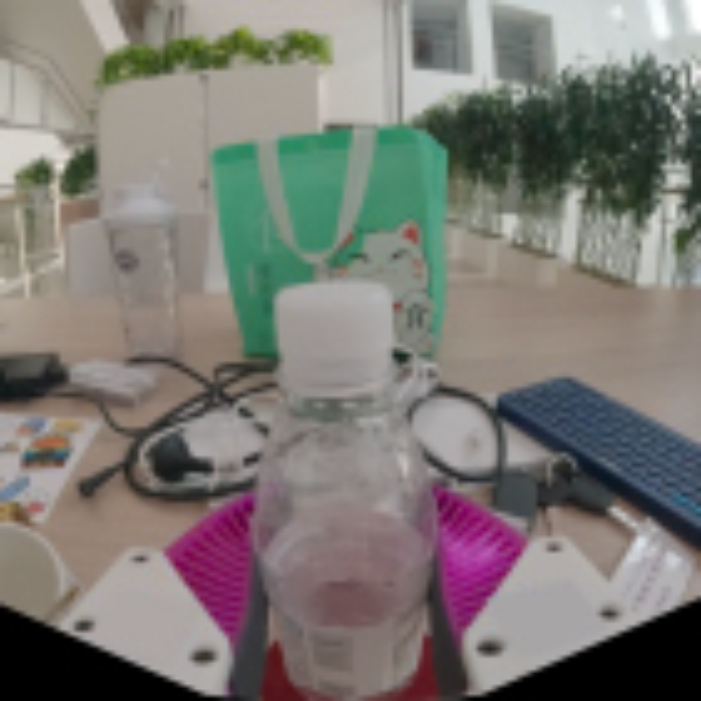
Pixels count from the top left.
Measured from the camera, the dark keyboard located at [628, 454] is 29 centimeters away.
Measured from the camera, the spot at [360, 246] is 43 centimeters away.
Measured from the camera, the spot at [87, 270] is 84 centimeters away.
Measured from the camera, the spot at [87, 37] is 384 centimeters away.
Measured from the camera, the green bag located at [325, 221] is 43 centimeters away.
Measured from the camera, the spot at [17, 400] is 38 centimeters away.
